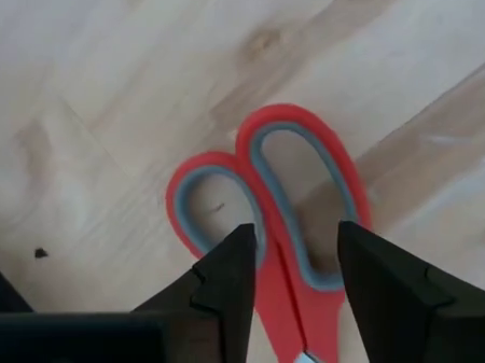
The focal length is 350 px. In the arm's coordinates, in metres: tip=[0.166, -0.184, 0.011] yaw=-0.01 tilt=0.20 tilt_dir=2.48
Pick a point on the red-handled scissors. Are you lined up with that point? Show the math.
Red-handled scissors: pixel (276, 207)
Spot straight below the gripper: (298, 210)
Error right in the image ≈ -0.008 m
Error up in the image ≈ 0.001 m
Image right, in the arm's axes = (cos(yaw), sin(yaw)) = (cos(-0.01), sin(-0.01)) = (1.000, -0.010)
Image up, in the arm's axes = (-sin(yaw), cos(yaw)) = (0.010, 1.000)
Move = error right * image right + error up * image up = -0.008 * (1.000, -0.010) + 0.001 * (0.010, 1.000) = (-0.008, 0.001) m
Target = tip + move = (0.166, -0.184) + (-0.008, 0.001) = (0.158, -0.183) m
Distance to move = sqrt((-0.008)^2 + 0.001^2) = 0.008 m
Lined up (within 0.02 m)? 0.008 < 0.02, so yes
